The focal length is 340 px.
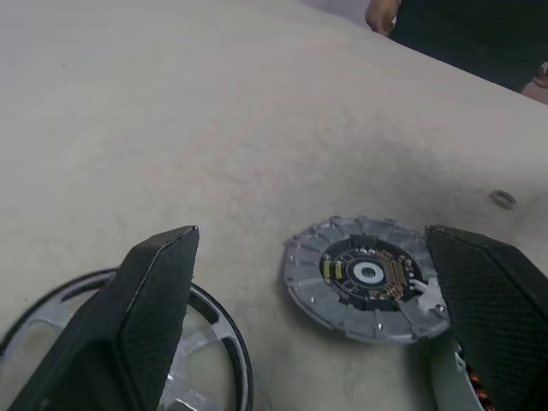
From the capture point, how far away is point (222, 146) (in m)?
0.258

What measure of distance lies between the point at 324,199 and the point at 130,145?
0.141 m

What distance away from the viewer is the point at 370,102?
375mm

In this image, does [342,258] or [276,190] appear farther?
[276,190]

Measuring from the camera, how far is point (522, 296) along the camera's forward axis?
6.2cm

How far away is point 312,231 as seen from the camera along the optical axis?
17.9 cm

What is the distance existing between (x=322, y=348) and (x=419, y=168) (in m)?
0.197

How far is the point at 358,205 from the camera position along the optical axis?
238mm

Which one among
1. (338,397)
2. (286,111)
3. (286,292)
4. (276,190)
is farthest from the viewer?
(286,111)

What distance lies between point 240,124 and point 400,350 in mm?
208

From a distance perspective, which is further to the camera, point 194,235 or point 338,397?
point 338,397

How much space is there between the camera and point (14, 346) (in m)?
0.115

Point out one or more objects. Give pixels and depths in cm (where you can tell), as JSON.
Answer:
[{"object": "tiny thin ring", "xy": [502, 198]}, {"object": "lid", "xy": [368, 274], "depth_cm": 15.8}, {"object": "spoked rotor", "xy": [205, 333], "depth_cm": 13.8}]

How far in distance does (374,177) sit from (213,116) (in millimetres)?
143

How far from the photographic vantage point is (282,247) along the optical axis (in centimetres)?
19.7

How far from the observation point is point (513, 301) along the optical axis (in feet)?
0.210

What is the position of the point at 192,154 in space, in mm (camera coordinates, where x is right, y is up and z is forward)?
(-59, 38, 245)

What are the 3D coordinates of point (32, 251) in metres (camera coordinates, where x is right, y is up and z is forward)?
(-0.115, -0.021, 0.158)
